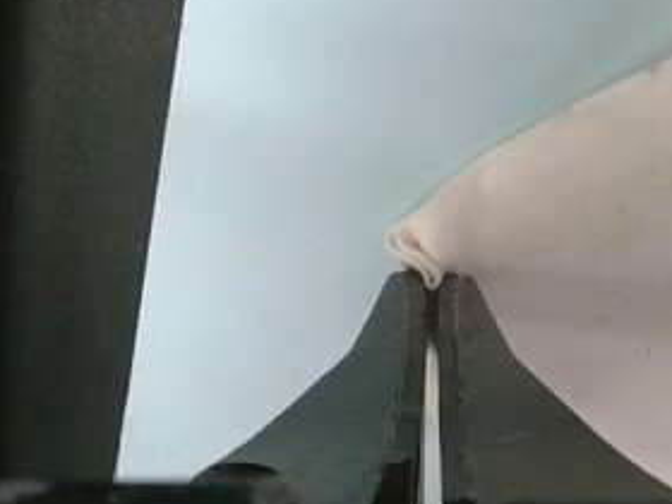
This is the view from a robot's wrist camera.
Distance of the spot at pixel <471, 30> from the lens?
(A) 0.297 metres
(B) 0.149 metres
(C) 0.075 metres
(B)
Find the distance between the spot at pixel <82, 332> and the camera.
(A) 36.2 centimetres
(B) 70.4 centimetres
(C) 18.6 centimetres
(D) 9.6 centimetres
(C)
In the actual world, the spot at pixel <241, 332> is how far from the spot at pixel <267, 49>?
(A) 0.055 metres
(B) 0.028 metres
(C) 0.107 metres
(A)
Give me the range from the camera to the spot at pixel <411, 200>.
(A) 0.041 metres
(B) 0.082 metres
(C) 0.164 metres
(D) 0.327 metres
(C)
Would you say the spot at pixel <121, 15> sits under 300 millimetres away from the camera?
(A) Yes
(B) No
(A)
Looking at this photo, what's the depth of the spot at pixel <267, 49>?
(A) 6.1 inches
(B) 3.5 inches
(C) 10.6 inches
(A)
